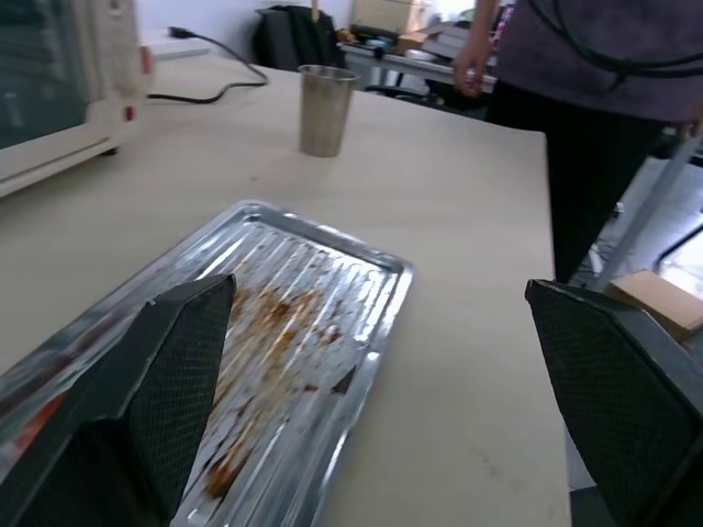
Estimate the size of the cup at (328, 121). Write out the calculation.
Actual size ≈ 9.8 cm
Opposite edges: (328, 66), (328, 156)
Size in pixels = 156 − 66 = 90 px
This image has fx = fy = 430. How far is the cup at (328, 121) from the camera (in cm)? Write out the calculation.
Distance = focal length × actual size / size in pixels = 430 × 9.8 / 90 = 46.8 cm
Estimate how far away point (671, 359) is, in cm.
6.3
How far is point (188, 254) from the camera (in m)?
0.282
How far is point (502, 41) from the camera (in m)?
0.867
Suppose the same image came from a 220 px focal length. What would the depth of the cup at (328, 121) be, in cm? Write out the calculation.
Distance = focal length × actual size / size in pixels = 220 × 9.8 / 90 = 24.0 cm
